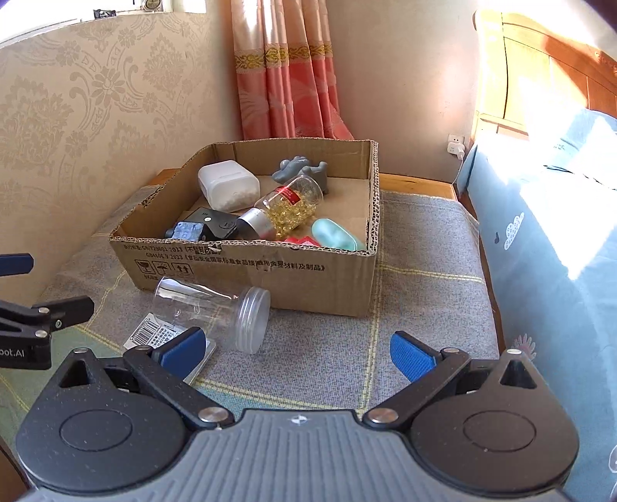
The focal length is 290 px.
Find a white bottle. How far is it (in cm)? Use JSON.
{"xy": [230, 187], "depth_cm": 33.1}
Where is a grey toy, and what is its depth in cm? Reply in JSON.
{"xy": [299, 164], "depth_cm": 36.2}
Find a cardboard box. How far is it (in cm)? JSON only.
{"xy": [303, 277], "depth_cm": 21.8}
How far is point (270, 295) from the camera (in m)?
0.243
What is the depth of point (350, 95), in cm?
117.0
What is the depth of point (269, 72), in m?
0.709
